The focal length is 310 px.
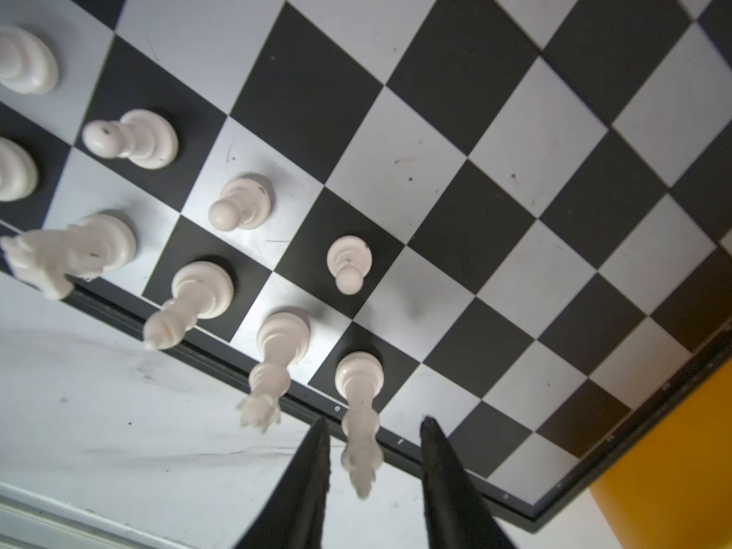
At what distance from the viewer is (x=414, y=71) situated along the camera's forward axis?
0.094m

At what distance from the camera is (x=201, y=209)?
0.107 metres

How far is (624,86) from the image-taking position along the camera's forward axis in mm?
99

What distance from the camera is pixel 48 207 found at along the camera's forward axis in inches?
4.12

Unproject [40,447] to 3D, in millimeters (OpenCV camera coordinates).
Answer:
(-167, 83, 165)

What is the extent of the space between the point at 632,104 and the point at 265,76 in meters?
0.122

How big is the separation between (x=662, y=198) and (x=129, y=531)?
313mm

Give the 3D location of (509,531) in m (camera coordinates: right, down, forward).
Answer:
(0.095, 0.159, 0.209)

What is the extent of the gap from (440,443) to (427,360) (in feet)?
0.172

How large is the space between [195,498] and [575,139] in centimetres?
25.0

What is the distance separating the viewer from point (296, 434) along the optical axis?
0.171 m

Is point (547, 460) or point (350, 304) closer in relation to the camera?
point (350, 304)

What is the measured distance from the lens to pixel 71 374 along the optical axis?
0.496 feet

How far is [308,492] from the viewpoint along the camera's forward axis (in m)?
0.069

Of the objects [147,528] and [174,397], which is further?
[147,528]

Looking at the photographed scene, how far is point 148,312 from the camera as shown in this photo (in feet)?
0.393
